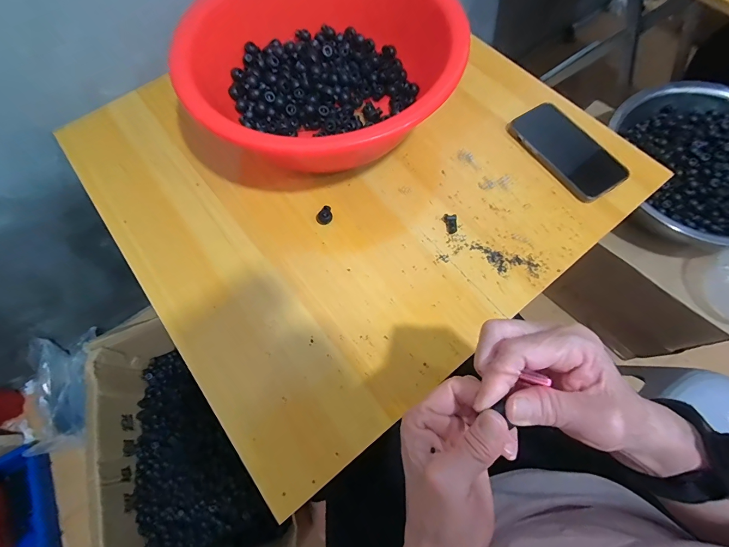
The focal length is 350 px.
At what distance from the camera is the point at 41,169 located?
1.682 feet

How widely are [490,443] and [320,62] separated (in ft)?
1.652

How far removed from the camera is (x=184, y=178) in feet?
1.517

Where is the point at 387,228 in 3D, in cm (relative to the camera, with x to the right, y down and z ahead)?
(2.8, -5.5, 42.5)

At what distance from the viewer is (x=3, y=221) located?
0.527 meters

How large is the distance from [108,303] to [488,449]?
93.6 cm

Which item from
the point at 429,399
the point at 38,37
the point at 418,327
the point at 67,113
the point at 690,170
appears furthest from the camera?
the point at 690,170

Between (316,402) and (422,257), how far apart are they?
19.7 cm

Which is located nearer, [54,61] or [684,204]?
[54,61]

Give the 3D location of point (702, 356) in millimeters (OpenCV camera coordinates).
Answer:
(928, 228, 957)

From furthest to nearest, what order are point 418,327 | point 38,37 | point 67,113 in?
point 67,113 > point 38,37 > point 418,327

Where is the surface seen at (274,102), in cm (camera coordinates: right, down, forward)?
(-12.1, -23.2, 47.2)

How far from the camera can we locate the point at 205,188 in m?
0.454

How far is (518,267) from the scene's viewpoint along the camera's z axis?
1.301 feet

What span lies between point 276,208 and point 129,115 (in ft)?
0.933

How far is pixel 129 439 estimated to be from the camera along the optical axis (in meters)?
0.697

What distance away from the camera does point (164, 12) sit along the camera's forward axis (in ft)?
1.751

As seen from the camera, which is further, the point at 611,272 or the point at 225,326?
the point at 611,272

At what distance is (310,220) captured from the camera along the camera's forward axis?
429mm

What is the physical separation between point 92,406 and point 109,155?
467 millimetres

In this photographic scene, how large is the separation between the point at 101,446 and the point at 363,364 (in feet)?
1.921

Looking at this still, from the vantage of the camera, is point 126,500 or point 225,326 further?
point 126,500

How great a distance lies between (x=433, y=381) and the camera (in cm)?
35.5
